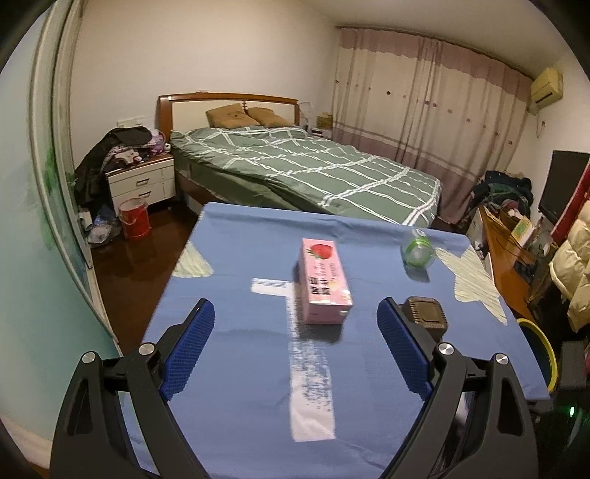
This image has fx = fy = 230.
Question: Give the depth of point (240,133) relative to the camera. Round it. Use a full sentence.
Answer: The camera is separated from point (240,133) by 6 feet.

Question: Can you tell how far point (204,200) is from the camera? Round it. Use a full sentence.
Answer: Judging by eye, point (204,200) is 5 feet from the camera.

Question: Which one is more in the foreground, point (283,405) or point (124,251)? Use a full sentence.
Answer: Checking point (283,405) against point (124,251), the one with less depth is point (283,405).

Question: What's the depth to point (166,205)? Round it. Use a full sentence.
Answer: Point (166,205) sits 6 feet from the camera.

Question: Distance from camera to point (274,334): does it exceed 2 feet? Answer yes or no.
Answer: no

